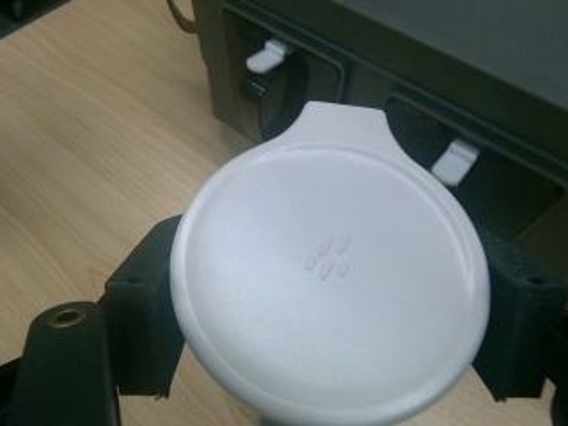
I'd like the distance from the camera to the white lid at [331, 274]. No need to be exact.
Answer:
Roughly 82 millimeters.
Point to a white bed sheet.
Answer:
This image doesn't seem to have a white bed sheet in it.
